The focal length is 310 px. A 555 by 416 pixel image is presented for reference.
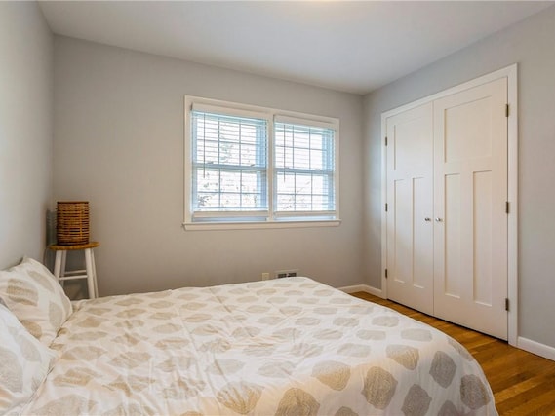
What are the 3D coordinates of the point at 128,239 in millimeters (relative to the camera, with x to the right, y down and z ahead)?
(-1311, 275, 2663)

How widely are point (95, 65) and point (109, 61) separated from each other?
0.40ft

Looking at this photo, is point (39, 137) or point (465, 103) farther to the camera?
point (465, 103)

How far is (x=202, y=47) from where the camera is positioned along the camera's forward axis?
8.68 feet

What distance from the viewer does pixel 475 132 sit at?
262 centimetres

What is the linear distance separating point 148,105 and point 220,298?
1.85 metres

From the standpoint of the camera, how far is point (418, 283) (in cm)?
315

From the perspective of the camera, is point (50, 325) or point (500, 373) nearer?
point (50, 325)

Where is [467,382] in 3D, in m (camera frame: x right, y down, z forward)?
(0.80, 0.74, 1.30)

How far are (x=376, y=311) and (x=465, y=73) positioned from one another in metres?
2.28

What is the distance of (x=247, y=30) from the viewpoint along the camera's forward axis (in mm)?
2407

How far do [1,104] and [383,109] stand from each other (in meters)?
3.36

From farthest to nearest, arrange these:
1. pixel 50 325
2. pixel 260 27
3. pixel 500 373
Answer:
pixel 260 27 > pixel 500 373 > pixel 50 325

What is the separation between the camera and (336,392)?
1083 millimetres

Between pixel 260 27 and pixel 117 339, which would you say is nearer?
pixel 117 339

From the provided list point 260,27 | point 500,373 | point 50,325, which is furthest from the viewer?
point 260,27

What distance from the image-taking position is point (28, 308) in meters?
1.37

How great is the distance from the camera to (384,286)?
11.7 feet

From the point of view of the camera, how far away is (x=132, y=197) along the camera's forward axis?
2.68 meters

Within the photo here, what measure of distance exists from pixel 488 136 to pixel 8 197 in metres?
3.35

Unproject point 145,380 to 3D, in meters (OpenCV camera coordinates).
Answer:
(-0.47, 0.62, 1.09)

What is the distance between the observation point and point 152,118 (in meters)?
2.75

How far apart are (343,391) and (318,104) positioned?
3089 mm
